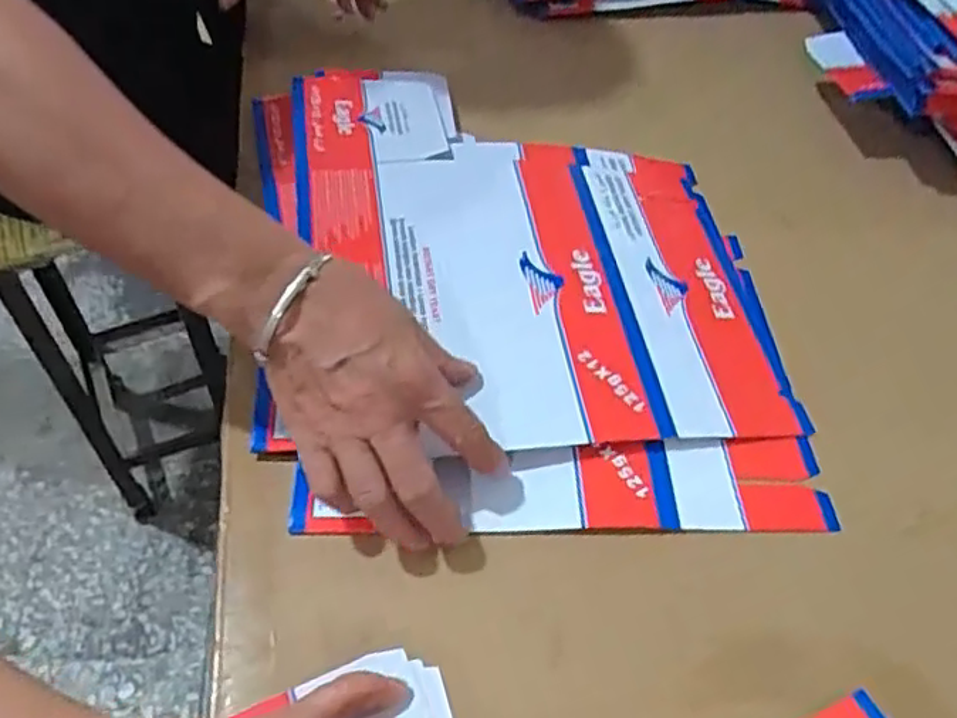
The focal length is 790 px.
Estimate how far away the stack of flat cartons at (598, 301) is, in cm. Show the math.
Edge pixels: (295, 84), (836, 528)
Physical size ≈ 46.5 cm
Apparent size = √((836 - 295)² + (528 - 84)²) = 700 px
Distance = focal length · physical size / apparent size = 790 · 46.5 / 700 = 52.5 cm
